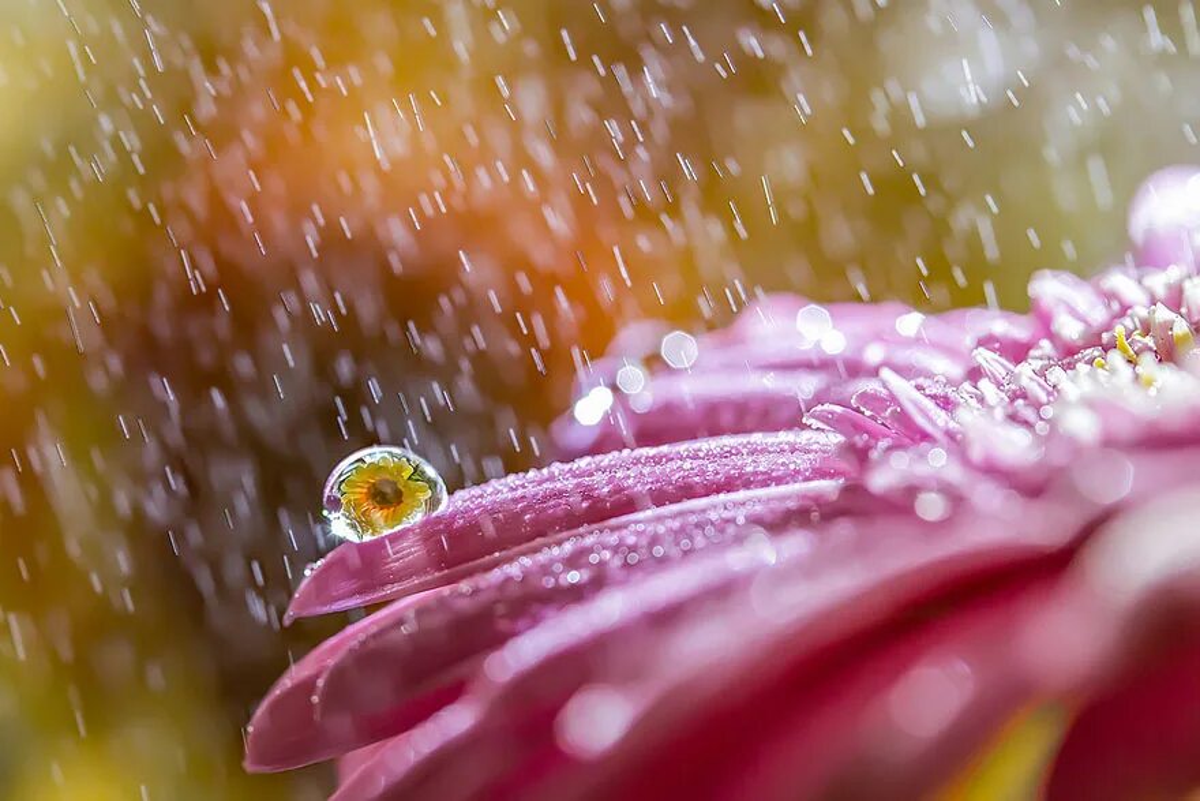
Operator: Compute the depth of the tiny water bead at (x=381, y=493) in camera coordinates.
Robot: 3.4 in.
